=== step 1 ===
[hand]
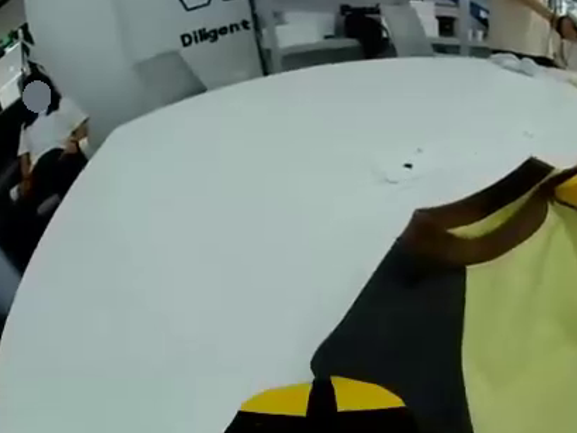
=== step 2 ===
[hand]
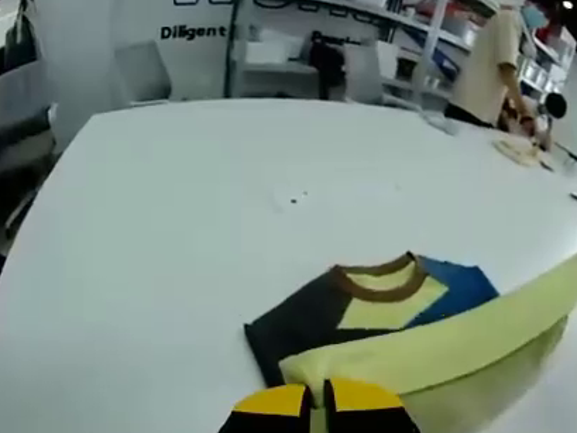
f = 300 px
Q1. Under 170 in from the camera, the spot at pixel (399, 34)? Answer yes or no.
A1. Yes.

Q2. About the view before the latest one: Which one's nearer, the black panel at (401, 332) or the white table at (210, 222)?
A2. The closer one is the black panel.

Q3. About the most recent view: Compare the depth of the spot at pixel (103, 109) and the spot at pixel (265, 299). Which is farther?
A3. The spot at pixel (103, 109).

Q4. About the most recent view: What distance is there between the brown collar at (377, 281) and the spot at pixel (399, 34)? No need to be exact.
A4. They're about 120 in apart.

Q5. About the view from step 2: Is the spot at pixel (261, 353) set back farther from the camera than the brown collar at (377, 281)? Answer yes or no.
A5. No.

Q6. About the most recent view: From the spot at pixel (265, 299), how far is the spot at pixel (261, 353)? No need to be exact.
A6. approx 3 in

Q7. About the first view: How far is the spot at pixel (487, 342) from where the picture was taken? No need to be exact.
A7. Estimated at 5 in.

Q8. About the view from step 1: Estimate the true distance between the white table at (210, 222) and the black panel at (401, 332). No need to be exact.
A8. I'd say 7 in.

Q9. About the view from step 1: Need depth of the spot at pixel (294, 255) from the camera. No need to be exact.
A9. I'd estimate 8 in.

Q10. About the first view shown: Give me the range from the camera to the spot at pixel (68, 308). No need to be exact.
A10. It's about 8 in away.

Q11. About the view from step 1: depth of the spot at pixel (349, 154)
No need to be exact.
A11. I'd estimate 12 in.

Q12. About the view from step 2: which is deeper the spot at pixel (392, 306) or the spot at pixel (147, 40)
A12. The spot at pixel (147, 40) is further.

